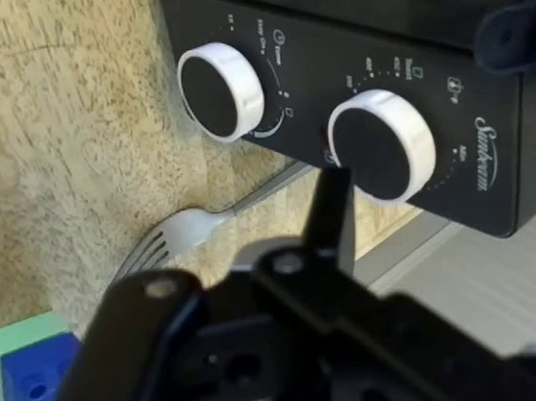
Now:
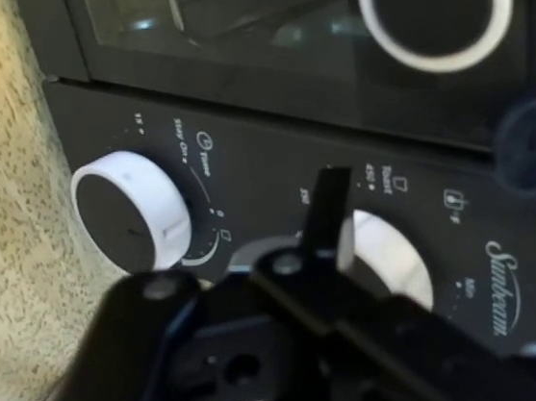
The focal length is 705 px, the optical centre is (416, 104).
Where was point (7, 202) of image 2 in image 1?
[125, 80]
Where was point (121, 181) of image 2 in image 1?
[217, 63]
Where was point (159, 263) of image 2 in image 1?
[239, 126]
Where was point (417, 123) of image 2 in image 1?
[432, 27]
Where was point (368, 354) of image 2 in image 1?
on the gripper
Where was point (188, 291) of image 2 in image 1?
on the gripper
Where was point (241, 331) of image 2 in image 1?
on the gripper
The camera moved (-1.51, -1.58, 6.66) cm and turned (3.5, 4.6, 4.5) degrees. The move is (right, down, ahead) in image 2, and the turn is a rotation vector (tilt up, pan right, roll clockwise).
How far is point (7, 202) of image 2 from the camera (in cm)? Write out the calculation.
Match in image 1: (125, 80)
Lens distortion: small
Without the rotation = (125, 80) rotated by (-3.5, -4.6, -4.5) degrees = (57, 149)
Parallax in y = 149 - 202 = -53 px
Pixels from centre = 149 - 104 = 45 px
Depth = (focal length * move down - pixels from centre * move ahead) / parallax = (705 * (-1.58) - 45 * 6.66) / (-53) = (-1113.9 - 299.7) / (-53) = -1413.6 / (-53) = 26.7 cm
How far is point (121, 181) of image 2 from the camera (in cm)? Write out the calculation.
Match in image 1: (217, 63)
Lens distortion: small
Without the rotation = (217, 63) rotated by (-3.5, -4.6, -4.5) degrees = (154, 124)
Parallax in y = 124 - 181 = -57 px
Pixels from centre = 124 - 104 = 20 px
Depth = (focal length * move down - pixels from centre * move ahead) / parallax = (705 * (-1.58) - 20 * 6.66) / (-57) = (-1113.9 - 133.2) / (-57) = -1247.1 / (-57) = 21.9 cm
